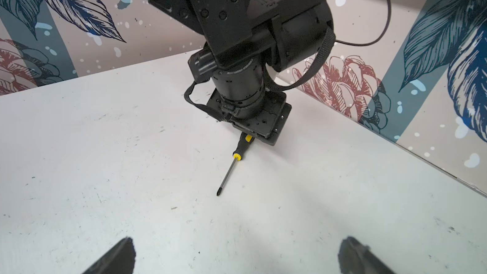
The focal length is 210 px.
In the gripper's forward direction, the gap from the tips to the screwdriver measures 0.254 m.
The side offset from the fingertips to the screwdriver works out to 0.011 m right.
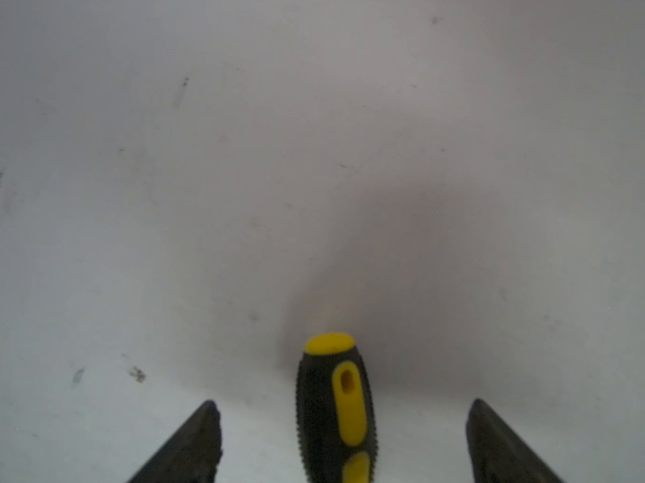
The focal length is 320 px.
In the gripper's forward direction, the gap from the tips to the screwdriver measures 0.006 m.
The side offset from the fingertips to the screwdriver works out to 0.001 m left.
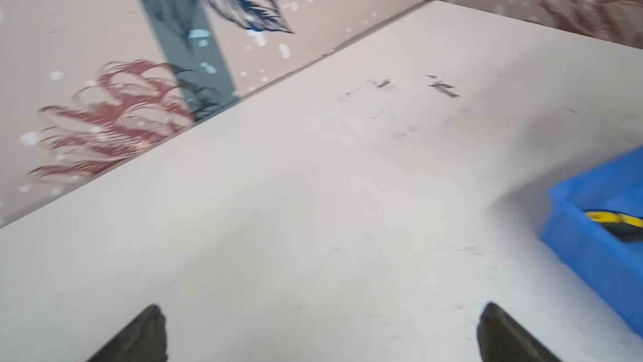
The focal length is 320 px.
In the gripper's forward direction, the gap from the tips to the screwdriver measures 0.146 m.
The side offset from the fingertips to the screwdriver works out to 0.275 m right.
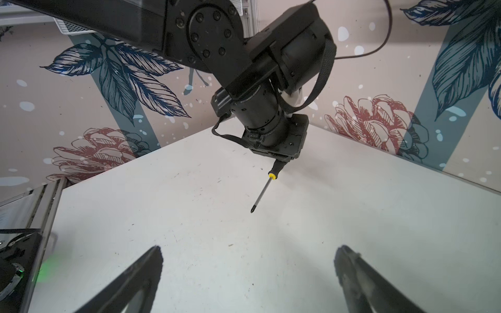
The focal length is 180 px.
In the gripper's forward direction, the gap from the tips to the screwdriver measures 0.206 m.
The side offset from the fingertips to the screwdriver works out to 0.047 m right.
